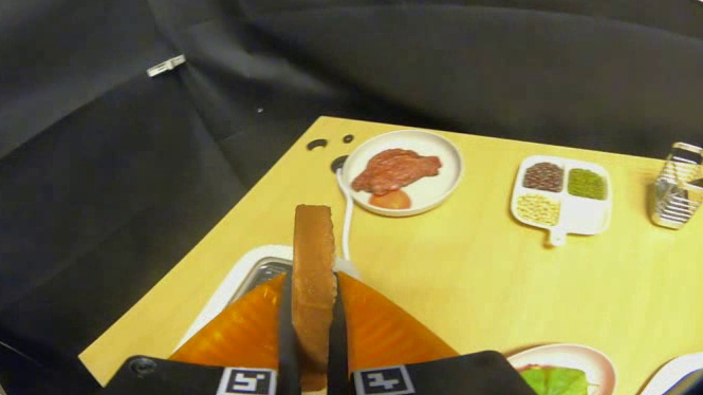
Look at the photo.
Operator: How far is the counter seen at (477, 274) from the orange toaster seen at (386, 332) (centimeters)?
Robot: Around 36cm
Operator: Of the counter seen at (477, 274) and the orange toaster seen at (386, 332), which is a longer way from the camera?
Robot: The counter
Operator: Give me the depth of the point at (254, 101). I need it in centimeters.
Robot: Around 90cm
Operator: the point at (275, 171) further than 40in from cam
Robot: No
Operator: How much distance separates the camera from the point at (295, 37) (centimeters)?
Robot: Around 67cm
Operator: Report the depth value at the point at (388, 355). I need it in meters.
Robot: Around 0.09m
